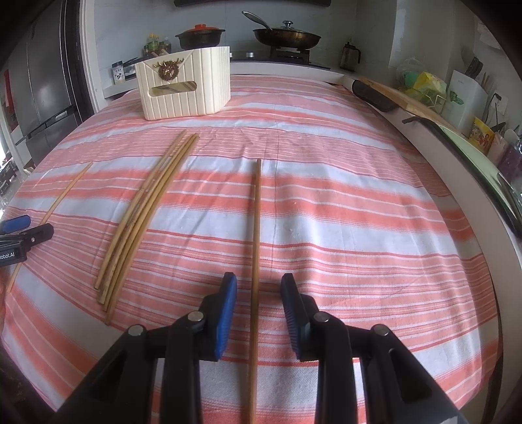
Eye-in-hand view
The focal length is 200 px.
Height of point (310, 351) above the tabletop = 4.0 cm
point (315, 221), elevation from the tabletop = 0.0 cm
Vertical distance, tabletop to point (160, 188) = 0.0 cm
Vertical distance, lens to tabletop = 12.2 cm
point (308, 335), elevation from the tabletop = 4.0 cm
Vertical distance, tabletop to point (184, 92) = 4.5 cm
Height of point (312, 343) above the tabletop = 4.0 cm
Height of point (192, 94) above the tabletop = 4.0 cm
